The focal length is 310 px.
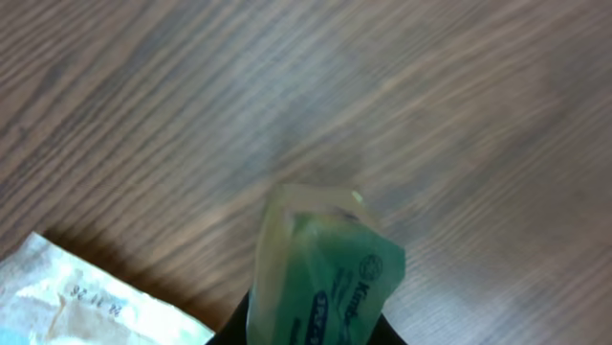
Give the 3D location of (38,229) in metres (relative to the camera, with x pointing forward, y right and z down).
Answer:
(0.187, -0.163, 0.034)

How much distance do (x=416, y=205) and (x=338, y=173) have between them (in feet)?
0.170

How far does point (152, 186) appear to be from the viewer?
185mm

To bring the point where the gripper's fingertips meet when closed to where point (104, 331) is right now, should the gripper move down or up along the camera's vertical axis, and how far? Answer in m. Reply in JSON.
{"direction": "down", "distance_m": 0.046}

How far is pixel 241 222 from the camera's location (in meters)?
0.189

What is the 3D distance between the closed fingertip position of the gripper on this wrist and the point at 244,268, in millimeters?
107

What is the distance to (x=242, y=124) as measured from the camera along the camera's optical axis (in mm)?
183

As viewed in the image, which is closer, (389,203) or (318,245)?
(318,245)

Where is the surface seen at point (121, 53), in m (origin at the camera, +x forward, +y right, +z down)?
(0.178, -0.107, -0.069)

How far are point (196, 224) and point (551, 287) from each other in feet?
0.745

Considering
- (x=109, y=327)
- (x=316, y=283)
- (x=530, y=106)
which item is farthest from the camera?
(x=530, y=106)

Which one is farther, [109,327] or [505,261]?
[505,261]

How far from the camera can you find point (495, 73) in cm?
18.3

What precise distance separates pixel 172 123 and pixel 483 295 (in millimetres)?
220

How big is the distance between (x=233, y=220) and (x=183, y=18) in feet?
0.396

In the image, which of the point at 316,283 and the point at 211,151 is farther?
the point at 211,151

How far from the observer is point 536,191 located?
0.625 ft

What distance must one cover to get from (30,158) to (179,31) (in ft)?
0.383

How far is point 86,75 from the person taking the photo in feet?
0.586

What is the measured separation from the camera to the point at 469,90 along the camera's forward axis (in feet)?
0.604

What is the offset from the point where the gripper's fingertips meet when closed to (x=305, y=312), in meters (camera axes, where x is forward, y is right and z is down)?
(-0.029, 0.001, -0.004)

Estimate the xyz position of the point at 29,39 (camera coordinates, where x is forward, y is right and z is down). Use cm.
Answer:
(17.6, -15.9, -7.6)

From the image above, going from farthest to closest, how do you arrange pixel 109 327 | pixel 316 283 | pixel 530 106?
1. pixel 530 106
2. pixel 109 327
3. pixel 316 283

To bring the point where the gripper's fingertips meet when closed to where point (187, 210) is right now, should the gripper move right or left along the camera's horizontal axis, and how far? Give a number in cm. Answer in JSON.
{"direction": "left", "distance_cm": 7.1}

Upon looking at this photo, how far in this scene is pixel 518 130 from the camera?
0.187 metres

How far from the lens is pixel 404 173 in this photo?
18.8cm

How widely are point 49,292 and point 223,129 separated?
118 millimetres
